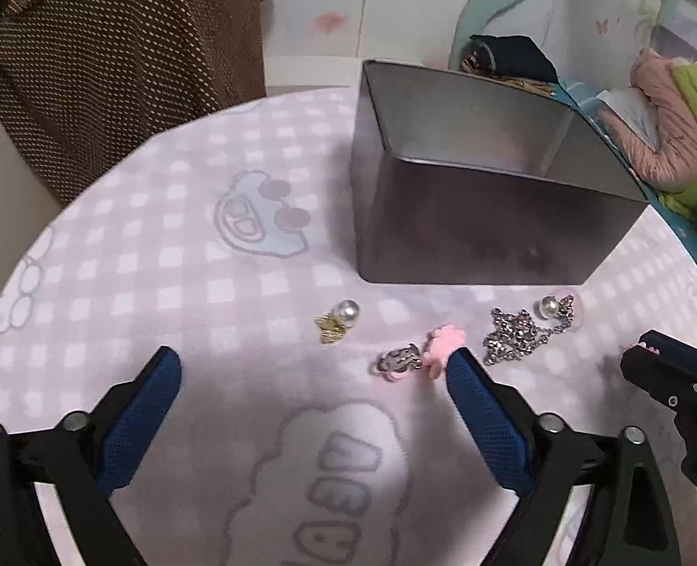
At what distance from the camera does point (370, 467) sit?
0.11 m

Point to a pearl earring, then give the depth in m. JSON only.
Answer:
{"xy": [556, 306], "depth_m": 0.152}

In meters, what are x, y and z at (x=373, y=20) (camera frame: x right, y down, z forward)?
(0.118, -0.934, 0.975)

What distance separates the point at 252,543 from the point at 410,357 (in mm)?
93

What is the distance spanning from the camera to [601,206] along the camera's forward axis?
0.388ft

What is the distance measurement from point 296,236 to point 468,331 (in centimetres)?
9.4

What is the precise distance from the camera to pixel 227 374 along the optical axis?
125mm

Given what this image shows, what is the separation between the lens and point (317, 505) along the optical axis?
102 millimetres

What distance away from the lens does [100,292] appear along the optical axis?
0.13 meters

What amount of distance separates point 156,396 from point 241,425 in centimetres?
3.7

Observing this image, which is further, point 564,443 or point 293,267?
point 293,267

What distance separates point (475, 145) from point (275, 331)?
166 mm

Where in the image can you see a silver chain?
[515, 338]

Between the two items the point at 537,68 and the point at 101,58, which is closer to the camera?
the point at 101,58

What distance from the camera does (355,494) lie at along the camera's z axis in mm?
106

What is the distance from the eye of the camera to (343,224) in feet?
0.57

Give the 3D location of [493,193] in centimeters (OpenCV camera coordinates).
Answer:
(5.3, -3.1, 11.3)

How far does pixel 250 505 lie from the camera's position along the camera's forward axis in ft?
0.32

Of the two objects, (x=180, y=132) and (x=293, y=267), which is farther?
(x=180, y=132)
